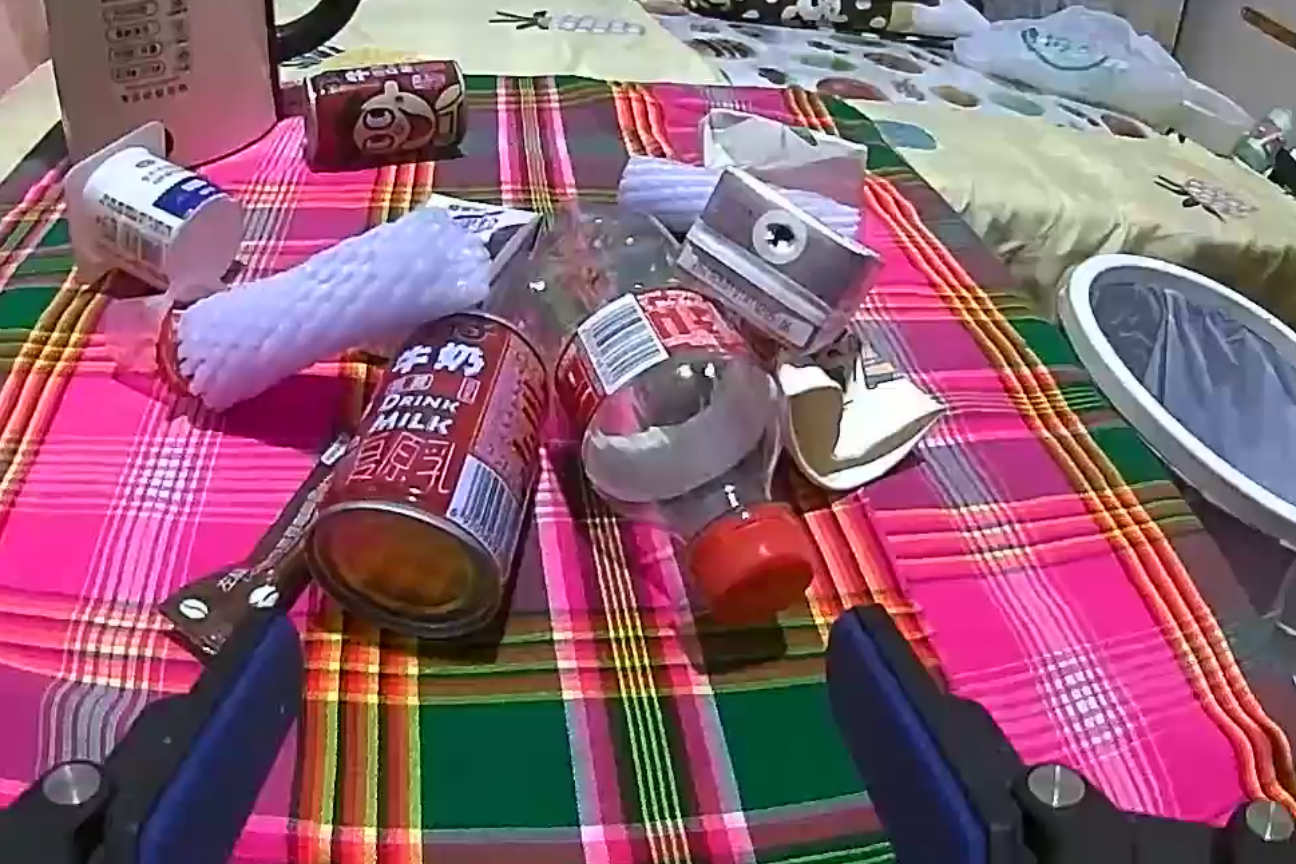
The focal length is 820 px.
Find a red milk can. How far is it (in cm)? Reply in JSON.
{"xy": [443, 466], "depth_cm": 19.3}
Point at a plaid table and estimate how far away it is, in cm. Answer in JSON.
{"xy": [577, 800], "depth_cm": 17.6}
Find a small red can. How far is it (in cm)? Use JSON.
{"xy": [389, 111], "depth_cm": 40.9}
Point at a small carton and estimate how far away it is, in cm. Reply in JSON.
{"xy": [777, 265], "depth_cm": 22.8}
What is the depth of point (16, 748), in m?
0.163
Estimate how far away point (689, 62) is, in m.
0.870
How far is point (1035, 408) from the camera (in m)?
0.305
